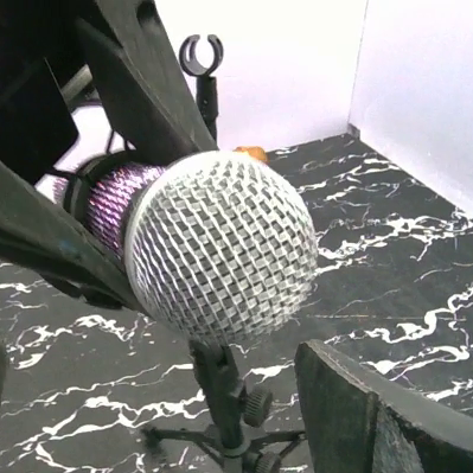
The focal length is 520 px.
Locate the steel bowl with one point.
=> I don't see any steel bowl in this image.
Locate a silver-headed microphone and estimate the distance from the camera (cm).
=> 222,247, 12.0 centimetres
